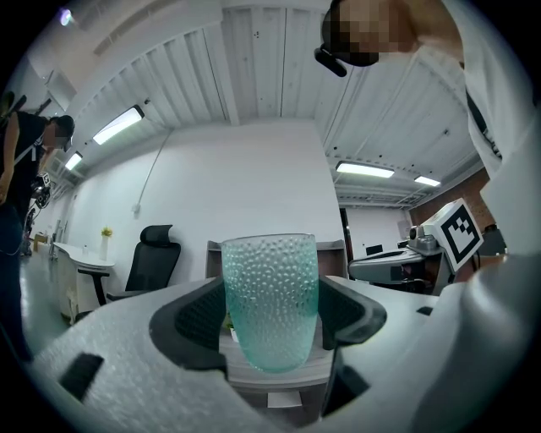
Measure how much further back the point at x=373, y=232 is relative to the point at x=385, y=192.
0.64 meters.
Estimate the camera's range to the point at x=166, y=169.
1.11 meters.
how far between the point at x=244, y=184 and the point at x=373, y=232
4.28 meters.
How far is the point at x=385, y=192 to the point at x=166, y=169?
4.58 meters.
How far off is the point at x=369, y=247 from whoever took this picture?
3.06 meters.
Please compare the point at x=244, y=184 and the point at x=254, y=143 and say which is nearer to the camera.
The point at x=244, y=184.
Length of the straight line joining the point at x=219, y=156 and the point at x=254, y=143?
0.39 meters.
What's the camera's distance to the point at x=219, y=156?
1.15 meters.
